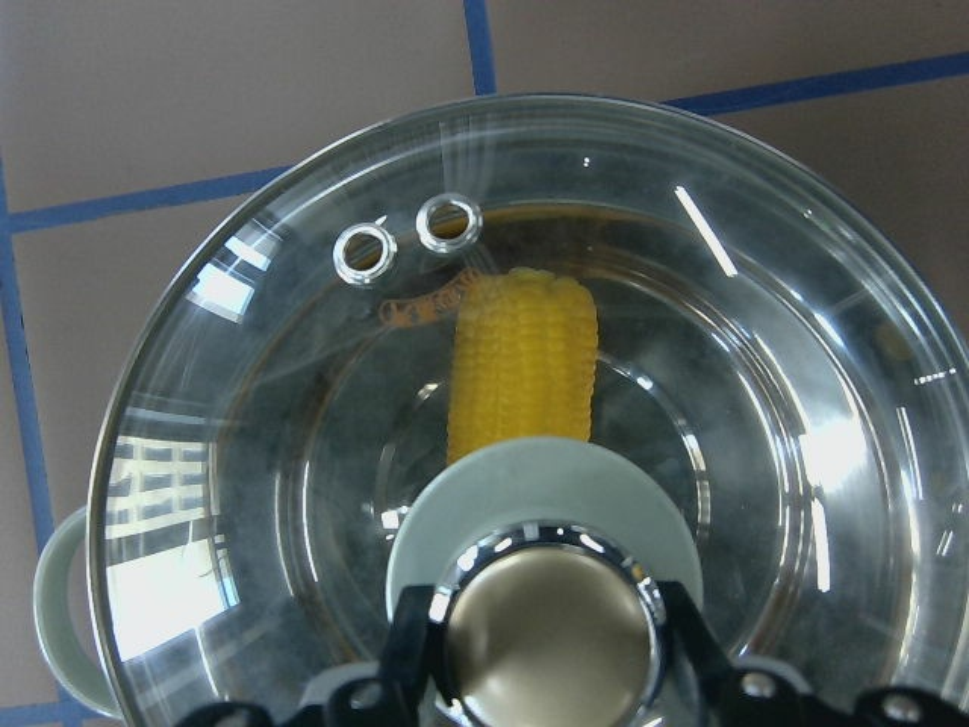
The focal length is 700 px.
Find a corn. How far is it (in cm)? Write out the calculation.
Pixel: (526, 340)
Edges: (453, 362), (594, 374)
Apparent span = sqrt((594 - 453)^2 + (374 - 362)^2) = 142 px
Actual span: about 4.8 cm
Distance from the camera = focal length * actual span / apparent span = 700 * 4.8 / 142 = 23.7 cm
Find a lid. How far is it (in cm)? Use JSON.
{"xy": [738, 336], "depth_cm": 24.4}
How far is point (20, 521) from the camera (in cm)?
33.7
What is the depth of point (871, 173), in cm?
31.1
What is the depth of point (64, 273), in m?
0.334
